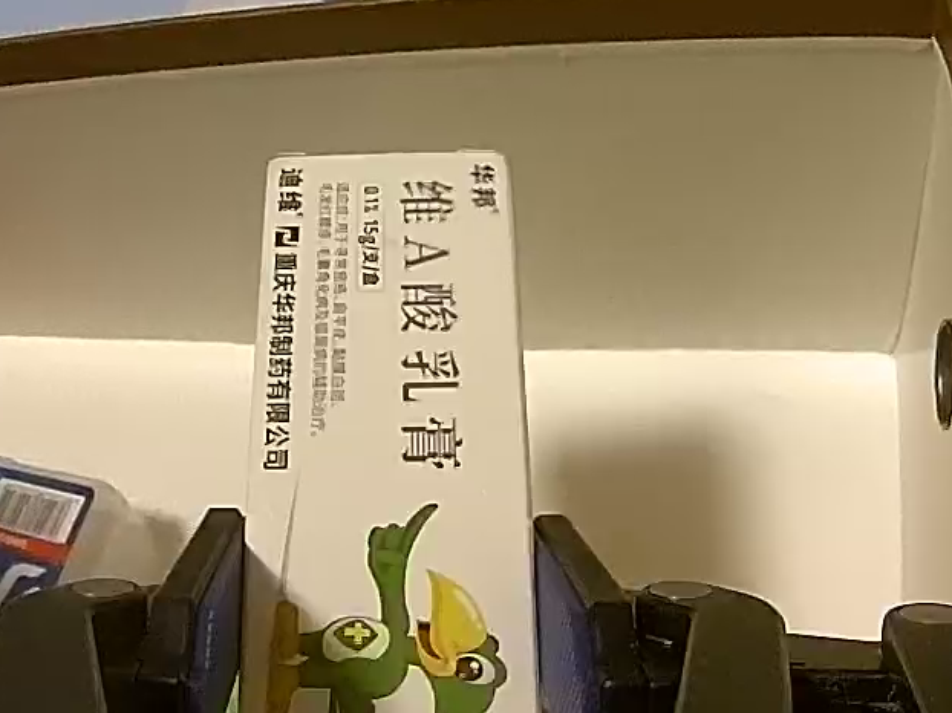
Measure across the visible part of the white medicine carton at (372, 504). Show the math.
True size ≈ 3.4 cm
Edges: (247, 507), (528, 501)
Apparent size = √((528 − 247)² + (507 − 501)²) = 281 px
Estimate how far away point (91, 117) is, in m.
0.250
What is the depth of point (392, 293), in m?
0.153
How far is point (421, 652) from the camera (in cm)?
12.6
